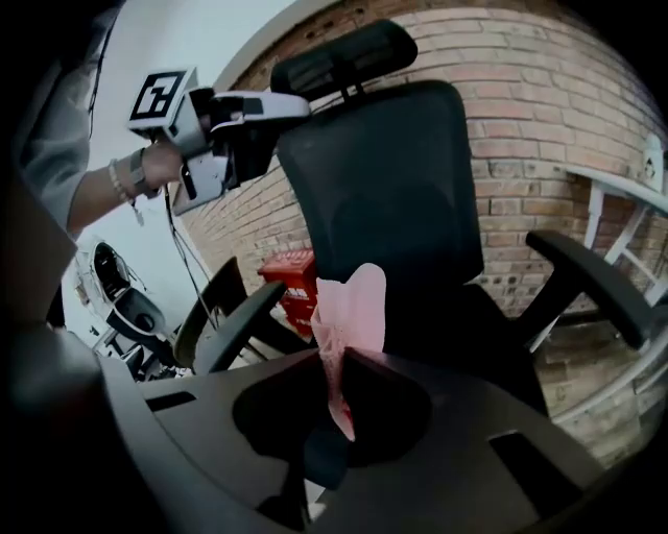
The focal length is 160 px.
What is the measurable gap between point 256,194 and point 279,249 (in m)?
0.365

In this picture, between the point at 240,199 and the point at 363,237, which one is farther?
the point at 240,199

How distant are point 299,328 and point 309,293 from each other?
0.391 m

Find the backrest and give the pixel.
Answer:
[386,189]

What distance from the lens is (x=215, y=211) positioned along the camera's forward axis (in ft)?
3.603

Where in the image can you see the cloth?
(350,314)

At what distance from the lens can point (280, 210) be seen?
2.603 feet

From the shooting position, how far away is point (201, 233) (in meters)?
1.469

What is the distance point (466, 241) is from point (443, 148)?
0.246 m

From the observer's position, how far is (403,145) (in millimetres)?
338

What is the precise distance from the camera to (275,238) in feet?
3.047

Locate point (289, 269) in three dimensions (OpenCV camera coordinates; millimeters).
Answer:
(-212, 17, 671)

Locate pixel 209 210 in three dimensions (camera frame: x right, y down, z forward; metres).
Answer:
(-1.157, -0.501, 1.140)

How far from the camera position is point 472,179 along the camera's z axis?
29.0 centimetres

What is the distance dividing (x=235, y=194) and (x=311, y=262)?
0.774 metres

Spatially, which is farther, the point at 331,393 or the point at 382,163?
the point at 382,163

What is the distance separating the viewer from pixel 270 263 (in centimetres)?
84.1

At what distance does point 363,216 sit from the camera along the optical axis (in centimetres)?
43.2
